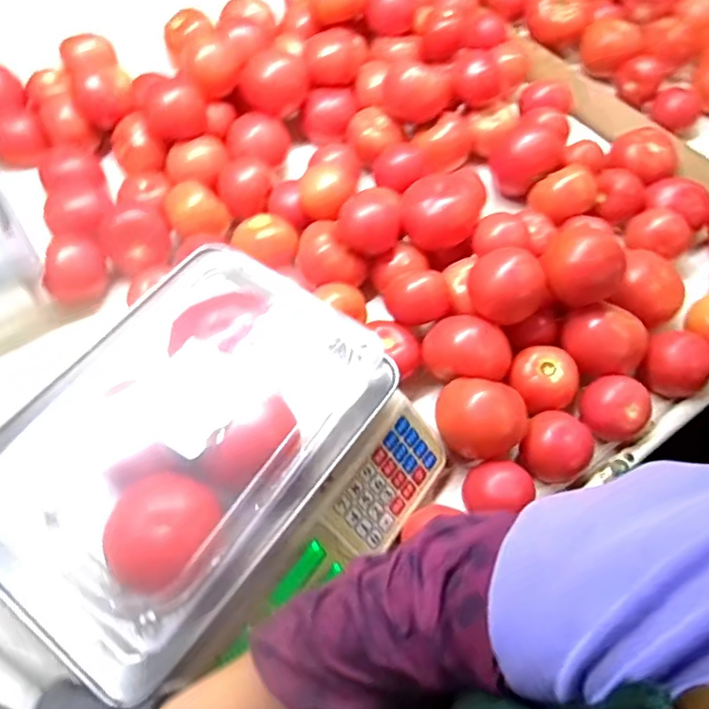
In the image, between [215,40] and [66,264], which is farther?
[215,40]

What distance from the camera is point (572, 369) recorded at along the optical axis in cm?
58.3

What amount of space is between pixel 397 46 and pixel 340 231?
352mm

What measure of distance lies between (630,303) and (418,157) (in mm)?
302

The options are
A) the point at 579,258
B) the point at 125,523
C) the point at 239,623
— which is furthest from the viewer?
the point at 579,258

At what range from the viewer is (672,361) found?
0.605 m

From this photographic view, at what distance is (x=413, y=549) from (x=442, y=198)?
0.422 meters

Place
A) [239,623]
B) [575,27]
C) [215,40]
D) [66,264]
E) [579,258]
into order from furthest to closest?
[575,27]
[215,40]
[66,264]
[579,258]
[239,623]

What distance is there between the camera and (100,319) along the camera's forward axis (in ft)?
2.048

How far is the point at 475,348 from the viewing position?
56.9 cm

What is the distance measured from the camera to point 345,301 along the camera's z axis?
1.969 ft

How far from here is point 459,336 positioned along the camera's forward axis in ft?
1.871

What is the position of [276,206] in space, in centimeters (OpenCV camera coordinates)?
(-9.3, -17.8, 68.6)

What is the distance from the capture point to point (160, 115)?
0.676m

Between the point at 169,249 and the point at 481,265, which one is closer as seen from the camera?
the point at 481,265

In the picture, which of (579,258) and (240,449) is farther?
(579,258)

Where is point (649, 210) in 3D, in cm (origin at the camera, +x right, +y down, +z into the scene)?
(35.8, -17.4, 69.2)

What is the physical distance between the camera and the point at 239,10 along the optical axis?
809 mm

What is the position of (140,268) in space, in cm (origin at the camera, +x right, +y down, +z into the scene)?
(-24.2, -9.7, 64.8)

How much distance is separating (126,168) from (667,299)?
2.184 feet

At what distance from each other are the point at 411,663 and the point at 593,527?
0.118 meters

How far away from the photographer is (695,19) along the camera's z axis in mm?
897

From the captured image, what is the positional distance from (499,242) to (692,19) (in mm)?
619
